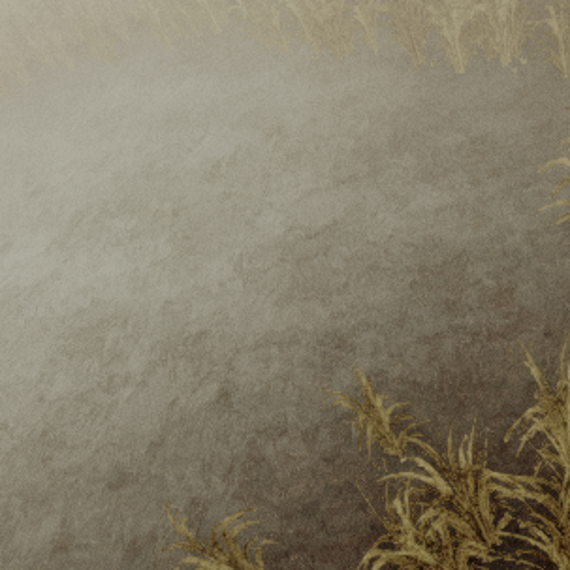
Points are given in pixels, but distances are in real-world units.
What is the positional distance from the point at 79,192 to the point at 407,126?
6.38 metres

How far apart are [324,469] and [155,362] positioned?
2.94 metres

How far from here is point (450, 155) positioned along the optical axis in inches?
334

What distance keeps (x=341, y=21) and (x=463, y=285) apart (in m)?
6.04

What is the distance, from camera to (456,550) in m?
4.81

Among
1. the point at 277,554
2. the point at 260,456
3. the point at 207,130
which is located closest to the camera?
the point at 277,554

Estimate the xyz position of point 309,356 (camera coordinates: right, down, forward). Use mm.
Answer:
(335, 793, 7390)

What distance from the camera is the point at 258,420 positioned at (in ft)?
23.5

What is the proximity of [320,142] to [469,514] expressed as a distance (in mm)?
6654

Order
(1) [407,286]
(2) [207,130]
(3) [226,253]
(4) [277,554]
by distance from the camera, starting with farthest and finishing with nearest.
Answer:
(2) [207,130], (3) [226,253], (1) [407,286], (4) [277,554]

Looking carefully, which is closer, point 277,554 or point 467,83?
point 277,554

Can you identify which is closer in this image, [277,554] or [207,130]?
[277,554]

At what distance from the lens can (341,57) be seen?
1123 cm

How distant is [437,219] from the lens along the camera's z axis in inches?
309

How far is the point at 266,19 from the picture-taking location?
38.5 feet

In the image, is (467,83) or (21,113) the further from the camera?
(21,113)

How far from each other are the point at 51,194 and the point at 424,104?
7384 mm

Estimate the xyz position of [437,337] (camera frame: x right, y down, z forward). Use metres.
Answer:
(1.74, 0.56, 6.80)

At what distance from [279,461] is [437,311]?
7.73 feet

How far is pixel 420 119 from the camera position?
9244mm

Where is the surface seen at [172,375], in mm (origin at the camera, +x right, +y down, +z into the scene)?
(-1347, 1053, 8114)

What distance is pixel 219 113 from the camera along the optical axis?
1179 centimetres

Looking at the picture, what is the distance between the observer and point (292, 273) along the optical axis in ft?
27.3
